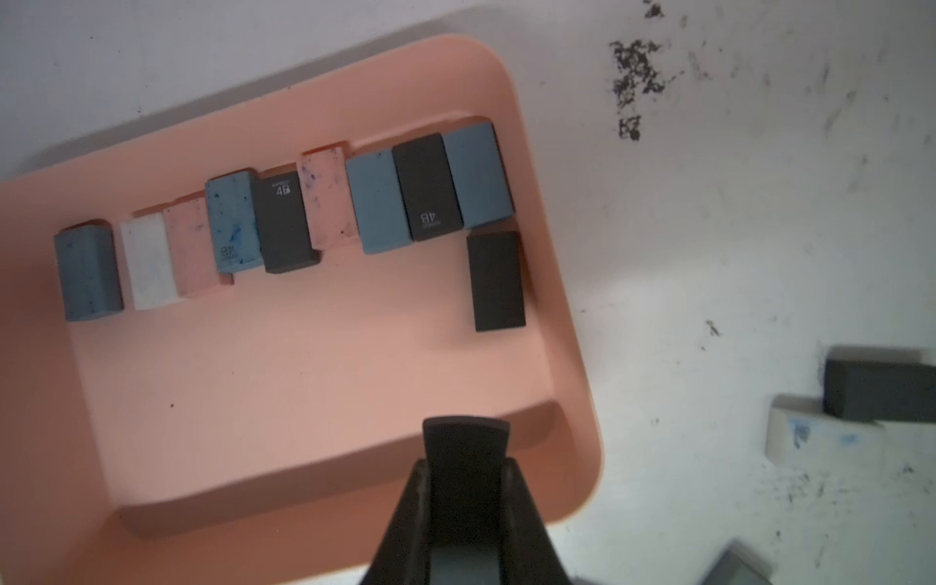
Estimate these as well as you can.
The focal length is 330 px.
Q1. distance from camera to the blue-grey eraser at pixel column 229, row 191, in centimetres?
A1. 16.6

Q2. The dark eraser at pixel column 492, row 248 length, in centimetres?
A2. 4.3

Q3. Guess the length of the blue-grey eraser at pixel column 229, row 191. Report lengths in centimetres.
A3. 4.6

